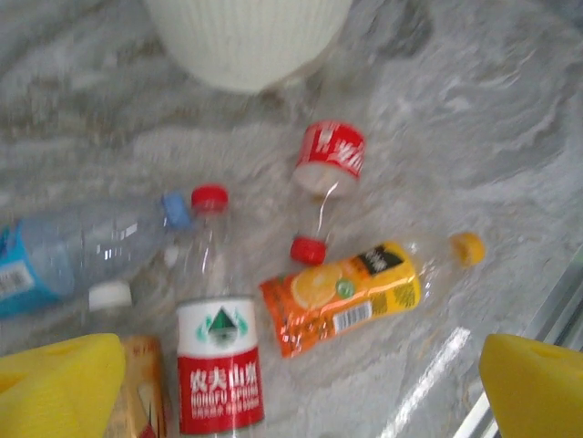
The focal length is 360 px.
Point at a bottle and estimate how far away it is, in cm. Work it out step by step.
Position in the image: (219, 373)
Edge pixels: (178, 313), (253, 310)
Size in pixels = sqrt((253 - 178)**2 + (313 - 310)**2) = 75 px
Physical size ~ 5.6 cm
Distance = focal length * physical size / size in pixels = 360 * 5.6 / 75 = 26.9 cm
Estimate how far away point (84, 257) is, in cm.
27.4
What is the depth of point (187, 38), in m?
0.334
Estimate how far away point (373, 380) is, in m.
0.316
